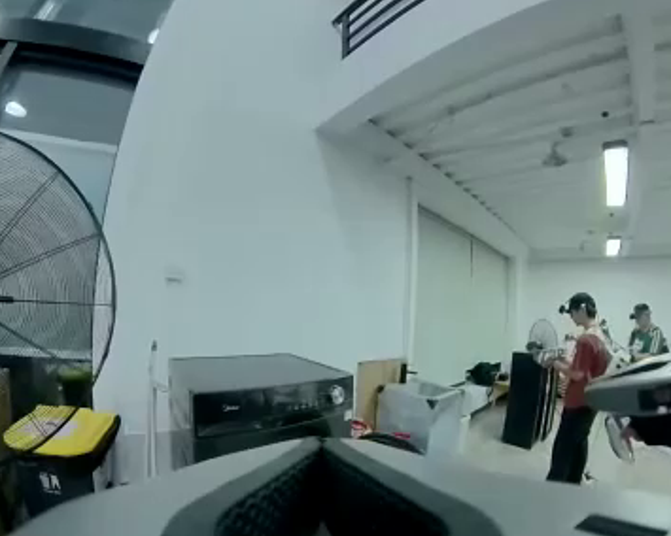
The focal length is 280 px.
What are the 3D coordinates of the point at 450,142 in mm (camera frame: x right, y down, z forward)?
(1078, -1189, 2521)

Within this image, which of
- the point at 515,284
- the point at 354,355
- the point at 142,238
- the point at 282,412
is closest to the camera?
the point at 282,412

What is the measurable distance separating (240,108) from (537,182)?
321.8 centimetres

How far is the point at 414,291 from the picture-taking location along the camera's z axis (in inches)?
105.99

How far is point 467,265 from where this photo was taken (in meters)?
4.082

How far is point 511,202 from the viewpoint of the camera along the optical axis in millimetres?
3659

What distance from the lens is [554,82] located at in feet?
5.047

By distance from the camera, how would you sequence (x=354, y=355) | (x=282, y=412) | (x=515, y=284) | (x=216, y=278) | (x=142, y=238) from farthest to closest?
1. (x=515, y=284)
2. (x=354, y=355)
3. (x=216, y=278)
4. (x=142, y=238)
5. (x=282, y=412)

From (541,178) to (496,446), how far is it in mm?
3087

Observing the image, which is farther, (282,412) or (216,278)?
(216,278)

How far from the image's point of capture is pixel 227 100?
63.29 inches

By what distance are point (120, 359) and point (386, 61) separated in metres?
2.194

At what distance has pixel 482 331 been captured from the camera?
4.388m

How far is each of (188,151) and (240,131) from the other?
38.0cm

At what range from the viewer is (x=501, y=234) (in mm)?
4581

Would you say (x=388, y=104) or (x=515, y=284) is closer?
(x=388, y=104)

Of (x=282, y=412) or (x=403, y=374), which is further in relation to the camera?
(x=403, y=374)

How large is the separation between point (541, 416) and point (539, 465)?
0.708 meters

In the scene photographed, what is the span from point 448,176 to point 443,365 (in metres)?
2.307

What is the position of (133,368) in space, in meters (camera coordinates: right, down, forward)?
(-0.979, 0.475, 1.146)

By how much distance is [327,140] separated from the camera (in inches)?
84.35

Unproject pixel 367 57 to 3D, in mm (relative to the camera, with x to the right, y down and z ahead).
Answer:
(223, -1403, 1697)

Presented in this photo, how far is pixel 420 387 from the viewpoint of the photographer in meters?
2.398
